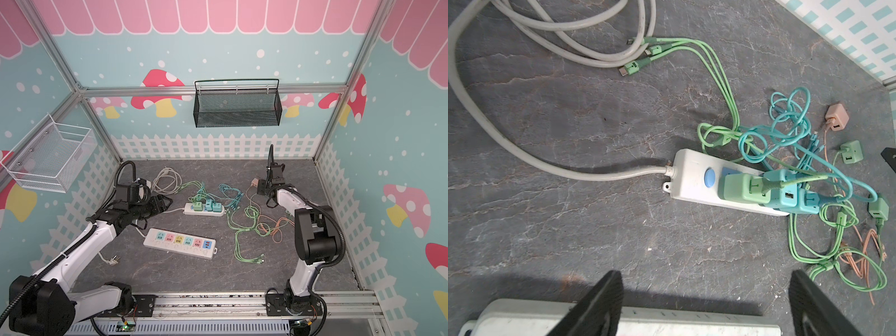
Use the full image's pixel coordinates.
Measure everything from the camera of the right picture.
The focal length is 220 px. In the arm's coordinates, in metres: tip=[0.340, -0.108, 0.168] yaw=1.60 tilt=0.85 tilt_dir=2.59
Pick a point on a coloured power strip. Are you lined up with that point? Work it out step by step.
Coloured power strip: pixel (518, 324)
Going straight down, the gripper lands at: (617, 241)
Offset right in the picture ≈ -0.068 m
Offset up in the picture ≈ -0.043 m
Picture right, in the arm's axes = (cos(yaw), sin(yaw)) = (cos(1.60), sin(1.60)) = (-0.029, 1.000)
Picture up, in the arm's axes = (-sin(yaw), cos(yaw)) = (-1.000, -0.029)
Move = offset right * picture right + offset up * picture up = -0.068 * (-0.029, 1.000) + (-0.043) * (-1.000, -0.029) = (0.045, -0.067) m
Goal = tip + move = (0.340, -0.108) + (0.045, -0.067) = (0.385, -0.175) m
Length of the move = sqrt(0.045^2 + (-0.067)^2) = 0.081 m
Lined up (within 0.02 m)? 0.081 >= 0.02, so no
